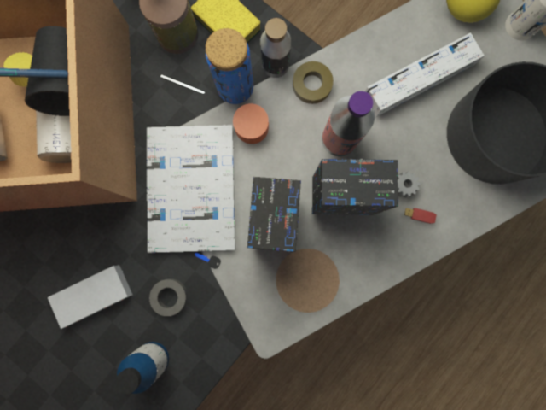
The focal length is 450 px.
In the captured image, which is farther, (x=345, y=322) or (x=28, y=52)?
(x=345, y=322)

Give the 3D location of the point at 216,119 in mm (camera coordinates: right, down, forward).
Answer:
(-94, -142, 754)

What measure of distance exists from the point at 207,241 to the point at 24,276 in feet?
0.989

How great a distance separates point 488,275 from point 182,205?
3.376ft

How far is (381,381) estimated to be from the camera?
52.18 inches

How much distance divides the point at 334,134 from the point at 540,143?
14.40 inches

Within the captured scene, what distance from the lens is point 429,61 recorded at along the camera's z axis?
724mm

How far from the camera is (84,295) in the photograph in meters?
0.700

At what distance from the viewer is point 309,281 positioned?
724mm

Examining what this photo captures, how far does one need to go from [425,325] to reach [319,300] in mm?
754

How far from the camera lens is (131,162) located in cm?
72.8

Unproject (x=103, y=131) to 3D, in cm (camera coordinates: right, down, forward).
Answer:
(-22.8, -9.9, 61.1)

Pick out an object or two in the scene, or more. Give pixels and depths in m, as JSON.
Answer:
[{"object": "bottle", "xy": [275, 48], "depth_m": 0.660}, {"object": "book", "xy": [190, 189], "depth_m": 0.728}]

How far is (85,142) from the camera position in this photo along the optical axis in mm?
547

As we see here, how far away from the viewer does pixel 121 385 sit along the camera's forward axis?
0.591m

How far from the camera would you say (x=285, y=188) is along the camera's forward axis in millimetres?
582

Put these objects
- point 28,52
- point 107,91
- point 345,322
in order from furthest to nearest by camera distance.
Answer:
point 345,322
point 28,52
point 107,91

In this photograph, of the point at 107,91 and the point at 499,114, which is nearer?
the point at 107,91
